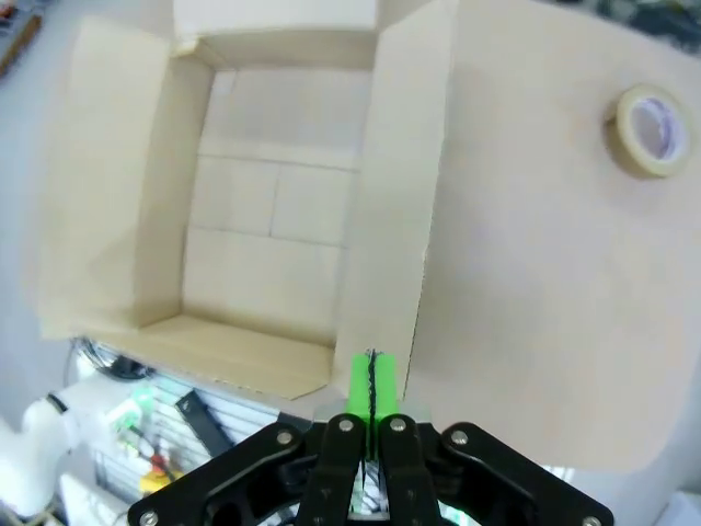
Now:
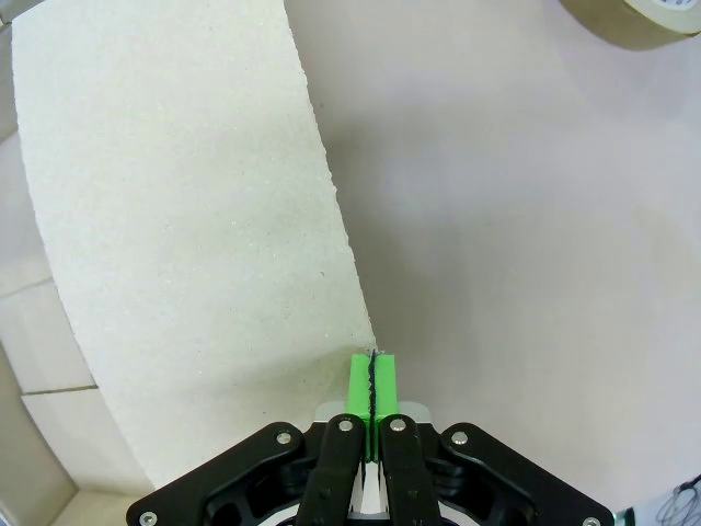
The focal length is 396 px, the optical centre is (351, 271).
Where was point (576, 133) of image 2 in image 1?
[585, 206]
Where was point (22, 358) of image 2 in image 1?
[209, 201]
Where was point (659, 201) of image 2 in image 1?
[620, 257]
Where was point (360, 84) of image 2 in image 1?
[497, 145]
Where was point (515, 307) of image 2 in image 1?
[529, 277]
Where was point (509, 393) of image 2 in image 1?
[511, 327]
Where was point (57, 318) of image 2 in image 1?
[266, 185]
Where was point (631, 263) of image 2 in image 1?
[595, 283]
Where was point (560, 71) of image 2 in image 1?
[588, 175]
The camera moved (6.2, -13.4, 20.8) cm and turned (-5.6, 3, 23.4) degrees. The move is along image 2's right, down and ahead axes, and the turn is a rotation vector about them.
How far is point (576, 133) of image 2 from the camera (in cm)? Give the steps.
Match in image 1: (585, 206)
Lens distortion: too large to triangulate
Estimated depth: about 19.7 cm
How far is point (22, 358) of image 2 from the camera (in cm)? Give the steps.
Match in image 1: (209, 201)
Lens distortion: too large to triangulate
Estimated depth: about 27.0 cm
